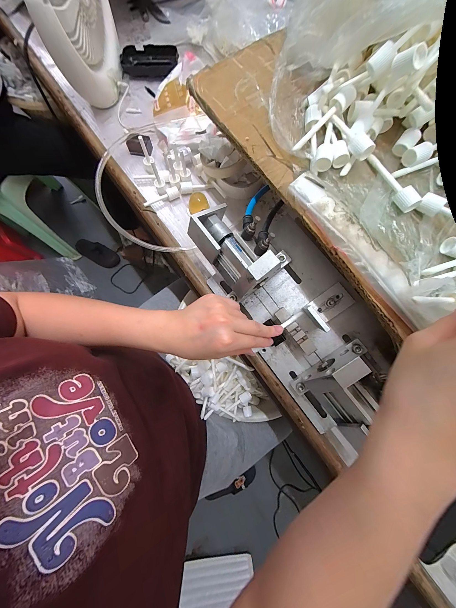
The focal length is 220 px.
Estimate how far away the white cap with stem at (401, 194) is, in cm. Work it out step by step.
Opposite edges: (369, 155), (415, 209)
Physical span across the line of sight ≈ 7.7 cm
Span in pixels = √((415 - 369)² + (209 - 155)²) = 71 px
Depth = focal length × physical span / span in pixels = 220 × 7.7 / 71 = 23.9 cm
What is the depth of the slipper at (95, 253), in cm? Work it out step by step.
Opposite edges: (77, 241), (118, 264)
Physical span across the line of sight ≈ 23.1 cm
Span in pixels = √((118 - 77)² + (264 - 241)²) = 47 px
Depth = focal length × physical span / span in pixels = 220 × 23.1 / 47 = 108.1 cm
